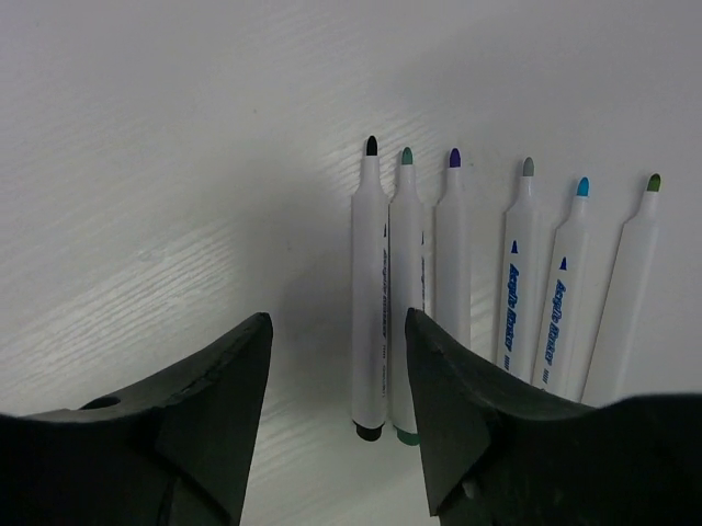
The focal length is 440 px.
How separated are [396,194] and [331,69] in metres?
0.050

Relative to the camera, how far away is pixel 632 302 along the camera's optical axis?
0.586 feet

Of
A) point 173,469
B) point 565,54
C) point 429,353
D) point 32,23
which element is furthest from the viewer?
point 565,54

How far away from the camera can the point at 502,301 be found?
0.557ft

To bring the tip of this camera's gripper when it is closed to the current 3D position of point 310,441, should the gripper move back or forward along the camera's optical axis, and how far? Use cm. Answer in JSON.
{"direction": "forward", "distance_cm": 2.0}

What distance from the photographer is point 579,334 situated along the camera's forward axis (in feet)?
0.580

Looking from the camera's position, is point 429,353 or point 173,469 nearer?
point 173,469

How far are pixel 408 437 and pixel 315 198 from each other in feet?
0.328

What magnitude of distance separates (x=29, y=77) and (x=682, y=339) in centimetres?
27.0

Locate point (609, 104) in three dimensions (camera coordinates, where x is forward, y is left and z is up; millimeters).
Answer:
(168, -100, 63)

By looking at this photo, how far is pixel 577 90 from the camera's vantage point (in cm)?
16.6

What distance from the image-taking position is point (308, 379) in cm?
16.6

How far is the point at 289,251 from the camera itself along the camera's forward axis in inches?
6.26

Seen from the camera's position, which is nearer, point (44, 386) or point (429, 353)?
point (429, 353)

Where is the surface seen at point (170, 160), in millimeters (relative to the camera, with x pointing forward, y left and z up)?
(150, 63, 37)

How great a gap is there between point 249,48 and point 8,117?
0.083 metres

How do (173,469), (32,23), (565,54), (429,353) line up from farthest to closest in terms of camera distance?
(565,54)
(32,23)
(429,353)
(173,469)

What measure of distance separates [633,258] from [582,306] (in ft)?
0.095

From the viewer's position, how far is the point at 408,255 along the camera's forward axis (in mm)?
162

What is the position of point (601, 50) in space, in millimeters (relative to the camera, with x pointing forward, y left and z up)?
(165, -96, 83)

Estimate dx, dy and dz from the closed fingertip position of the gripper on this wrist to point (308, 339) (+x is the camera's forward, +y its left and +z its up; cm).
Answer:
(1.5, 1.1, -0.8)

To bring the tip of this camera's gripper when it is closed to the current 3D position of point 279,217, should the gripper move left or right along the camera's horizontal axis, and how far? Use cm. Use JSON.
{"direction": "left", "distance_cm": 2.1}

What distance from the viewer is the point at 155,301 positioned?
155 millimetres

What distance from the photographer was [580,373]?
17.9cm

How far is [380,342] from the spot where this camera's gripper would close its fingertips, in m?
0.025

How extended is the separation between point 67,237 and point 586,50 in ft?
0.664

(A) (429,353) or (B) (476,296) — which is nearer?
(A) (429,353)
